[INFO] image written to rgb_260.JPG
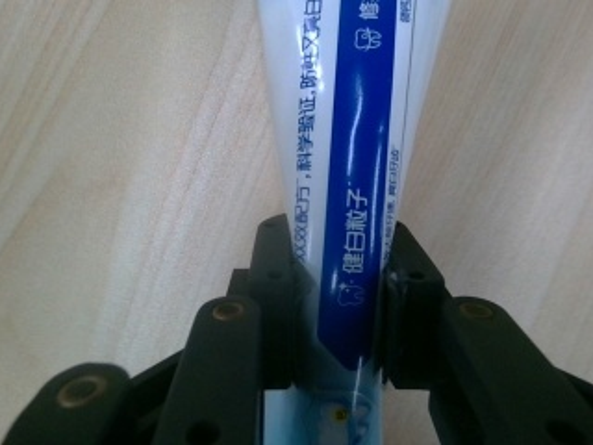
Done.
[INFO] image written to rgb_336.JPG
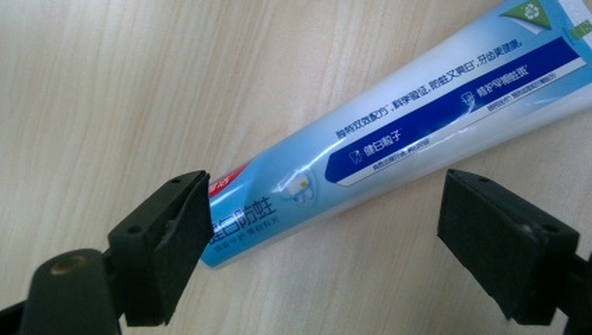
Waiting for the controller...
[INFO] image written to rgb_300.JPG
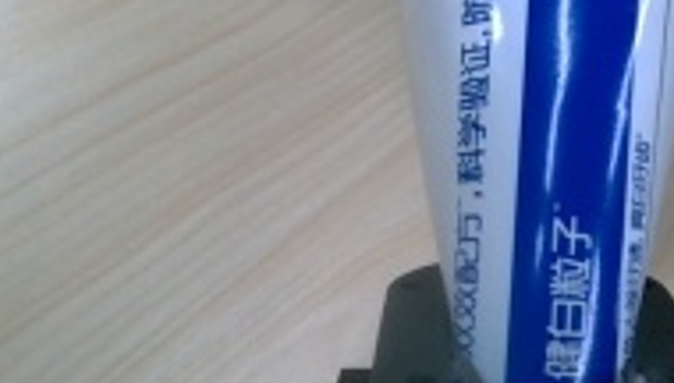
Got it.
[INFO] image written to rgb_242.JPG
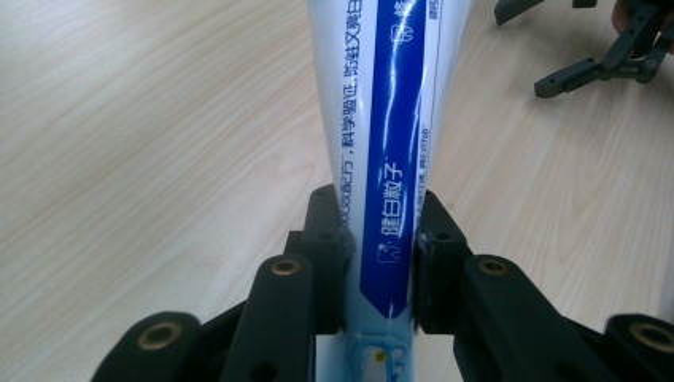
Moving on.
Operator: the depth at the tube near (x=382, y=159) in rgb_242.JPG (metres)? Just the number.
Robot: 0.082
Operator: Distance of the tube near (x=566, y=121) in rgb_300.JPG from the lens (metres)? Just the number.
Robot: 0.080
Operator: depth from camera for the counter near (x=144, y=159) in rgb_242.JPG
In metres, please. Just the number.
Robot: 0.202
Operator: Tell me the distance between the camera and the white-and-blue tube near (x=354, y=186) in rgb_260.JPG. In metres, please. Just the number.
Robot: 0.080
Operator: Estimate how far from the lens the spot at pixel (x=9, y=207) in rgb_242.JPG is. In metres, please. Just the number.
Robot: 0.178
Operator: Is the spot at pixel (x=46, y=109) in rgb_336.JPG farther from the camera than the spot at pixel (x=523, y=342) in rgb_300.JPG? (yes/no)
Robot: yes
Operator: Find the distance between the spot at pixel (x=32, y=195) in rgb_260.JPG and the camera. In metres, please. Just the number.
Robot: 0.120
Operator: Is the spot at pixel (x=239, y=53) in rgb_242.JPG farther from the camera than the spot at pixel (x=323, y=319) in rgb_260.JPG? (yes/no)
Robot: yes
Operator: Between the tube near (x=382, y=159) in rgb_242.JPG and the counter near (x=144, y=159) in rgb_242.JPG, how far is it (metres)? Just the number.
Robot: 0.173
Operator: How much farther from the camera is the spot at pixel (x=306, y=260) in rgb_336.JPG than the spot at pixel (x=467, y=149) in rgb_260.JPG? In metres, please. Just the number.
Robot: 0.030
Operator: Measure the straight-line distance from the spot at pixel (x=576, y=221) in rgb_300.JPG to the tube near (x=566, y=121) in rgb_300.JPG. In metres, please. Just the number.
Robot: 0.011
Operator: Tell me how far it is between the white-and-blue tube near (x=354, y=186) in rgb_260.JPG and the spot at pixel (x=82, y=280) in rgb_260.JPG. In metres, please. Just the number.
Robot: 0.091
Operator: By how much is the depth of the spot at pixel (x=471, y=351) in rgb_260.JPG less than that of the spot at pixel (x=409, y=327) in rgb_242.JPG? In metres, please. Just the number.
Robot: 0.025
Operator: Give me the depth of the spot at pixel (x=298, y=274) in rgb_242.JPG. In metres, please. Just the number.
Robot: 0.070
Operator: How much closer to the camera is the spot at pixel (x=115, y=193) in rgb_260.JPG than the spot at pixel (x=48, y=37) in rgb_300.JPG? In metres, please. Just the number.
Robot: 0.165
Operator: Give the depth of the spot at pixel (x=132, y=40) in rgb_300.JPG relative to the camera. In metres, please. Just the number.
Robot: 0.291
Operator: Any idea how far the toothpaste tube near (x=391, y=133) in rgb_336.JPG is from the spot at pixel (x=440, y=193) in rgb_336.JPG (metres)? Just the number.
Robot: 0.047
